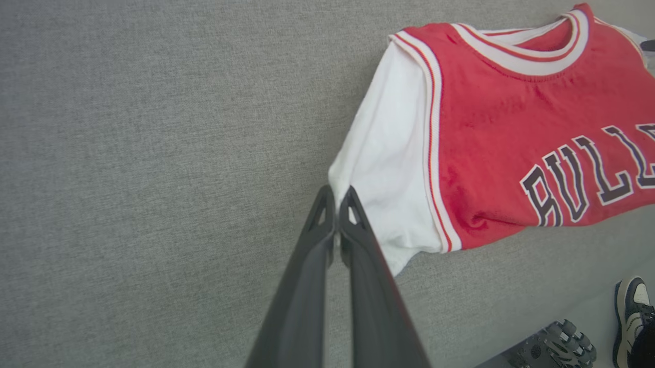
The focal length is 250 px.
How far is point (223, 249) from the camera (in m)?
0.157
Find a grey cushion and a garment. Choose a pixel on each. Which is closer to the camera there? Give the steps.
Grey cushion: at (180, 101), depth ≈ 16.1 cm
Garment: at (494, 104), depth ≈ 18.7 cm
Depths: 16.1 < 18.7
Answer: grey cushion
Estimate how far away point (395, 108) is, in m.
0.148
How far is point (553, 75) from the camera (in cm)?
20.2
